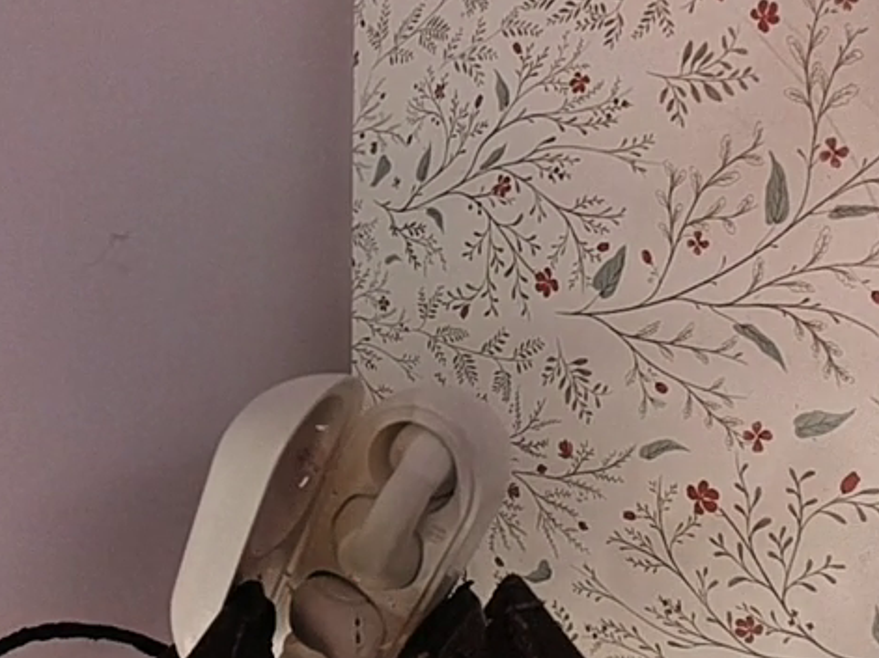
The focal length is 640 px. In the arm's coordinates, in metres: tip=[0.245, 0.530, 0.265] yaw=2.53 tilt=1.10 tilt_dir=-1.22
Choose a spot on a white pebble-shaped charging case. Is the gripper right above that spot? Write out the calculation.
White pebble-shaped charging case: at (303, 468)
Going straight down, the gripper lands at: (851, 410)
Gap right in the picture: about -0.006 m
Gap up in the picture: about 0.023 m (measured parallel to the ground, though from here the point appears below the landing spot)
Picture right, in the arm's axes = (cos(yaw), sin(yaw)) = (cos(2.53), sin(2.53)) = (-0.819, 0.574)
Picture up, in the arm's axes = (-sin(yaw), cos(yaw)) = (-0.574, -0.819)
Move = gap right * picture right + gap up * picture up = -0.006 * (-0.819, 0.574) + 0.023 * (-0.574, -0.819) = (-0.008, -0.022) m
New position = tip + move = (0.245, 0.530) + (-0.008, -0.022) = (0.237, 0.508) m
Distance to move = sqrt((-0.008)^2 + (-0.022)^2) = 0.023 m
Lined up (within 0.02 m)? 0.023 >= 0.02, so no
